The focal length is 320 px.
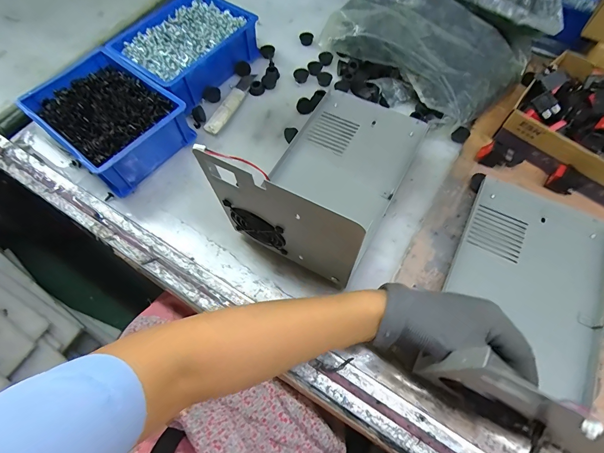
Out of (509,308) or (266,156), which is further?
(266,156)

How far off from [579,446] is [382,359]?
0.17 m

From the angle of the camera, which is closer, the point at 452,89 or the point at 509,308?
the point at 509,308

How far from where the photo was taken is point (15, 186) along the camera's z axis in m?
0.92

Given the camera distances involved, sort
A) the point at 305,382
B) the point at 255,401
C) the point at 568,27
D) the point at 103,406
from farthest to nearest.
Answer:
the point at 568,27 → the point at 255,401 → the point at 305,382 → the point at 103,406

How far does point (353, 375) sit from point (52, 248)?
4.089 ft

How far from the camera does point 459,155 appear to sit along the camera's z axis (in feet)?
1.51

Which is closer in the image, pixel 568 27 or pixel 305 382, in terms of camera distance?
pixel 305 382

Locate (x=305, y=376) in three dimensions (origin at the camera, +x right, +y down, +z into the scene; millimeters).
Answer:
(4, 158, 342)

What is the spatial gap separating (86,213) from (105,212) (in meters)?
0.03

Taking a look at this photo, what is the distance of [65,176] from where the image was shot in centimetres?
46.9

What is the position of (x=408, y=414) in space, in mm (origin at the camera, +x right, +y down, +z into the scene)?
(107, 189, 325)

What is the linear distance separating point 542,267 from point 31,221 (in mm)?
1322

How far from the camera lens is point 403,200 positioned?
0.43 meters

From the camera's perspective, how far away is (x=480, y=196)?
410mm

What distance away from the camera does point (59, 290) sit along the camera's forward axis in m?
1.27

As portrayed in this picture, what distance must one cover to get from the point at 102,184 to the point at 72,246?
938 millimetres

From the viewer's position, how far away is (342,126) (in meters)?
0.47

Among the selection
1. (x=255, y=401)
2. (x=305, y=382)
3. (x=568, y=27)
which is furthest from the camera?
(x=568, y=27)

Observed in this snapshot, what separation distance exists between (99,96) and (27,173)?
0.15 meters

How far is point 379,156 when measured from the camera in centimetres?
45.3

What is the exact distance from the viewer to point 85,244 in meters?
1.22

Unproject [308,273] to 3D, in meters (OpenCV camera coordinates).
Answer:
(0.008, 0.057, 0.393)
